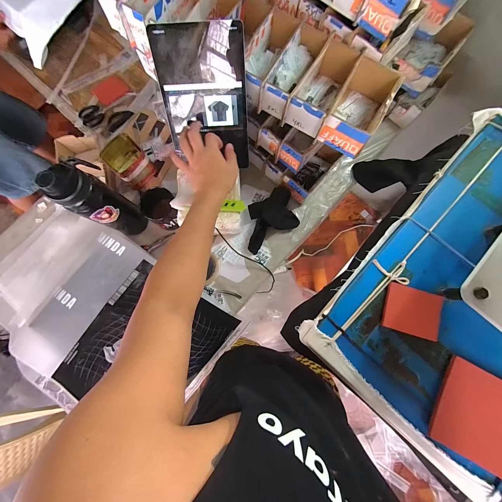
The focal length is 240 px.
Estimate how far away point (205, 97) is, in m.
0.47
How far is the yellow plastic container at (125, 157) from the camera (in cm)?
61.7
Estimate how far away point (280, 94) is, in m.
0.45
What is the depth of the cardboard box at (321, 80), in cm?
47.8
